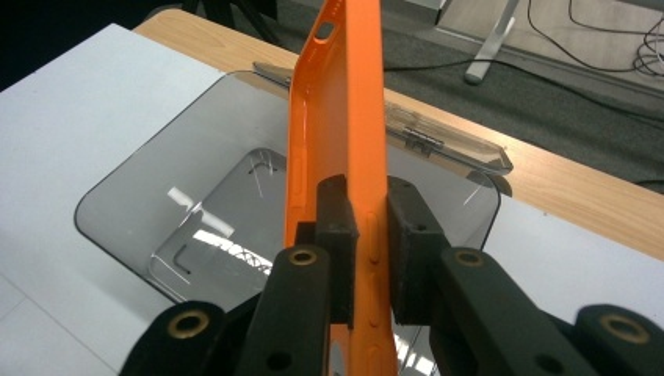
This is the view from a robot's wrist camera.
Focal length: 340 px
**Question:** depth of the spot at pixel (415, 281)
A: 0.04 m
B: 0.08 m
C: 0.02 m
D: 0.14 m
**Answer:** B: 0.08 m

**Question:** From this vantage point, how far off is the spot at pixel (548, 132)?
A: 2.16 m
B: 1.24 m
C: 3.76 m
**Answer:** B: 1.24 m

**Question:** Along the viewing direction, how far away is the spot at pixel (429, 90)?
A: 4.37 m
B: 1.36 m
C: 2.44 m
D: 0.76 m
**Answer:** B: 1.36 m

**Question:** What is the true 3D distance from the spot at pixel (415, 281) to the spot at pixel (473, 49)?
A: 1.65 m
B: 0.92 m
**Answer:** A: 1.65 m

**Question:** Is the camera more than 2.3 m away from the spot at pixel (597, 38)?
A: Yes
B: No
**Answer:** B: No

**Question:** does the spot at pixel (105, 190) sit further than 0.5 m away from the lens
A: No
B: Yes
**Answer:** A: No

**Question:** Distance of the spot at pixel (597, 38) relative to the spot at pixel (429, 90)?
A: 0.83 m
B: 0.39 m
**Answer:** A: 0.83 m

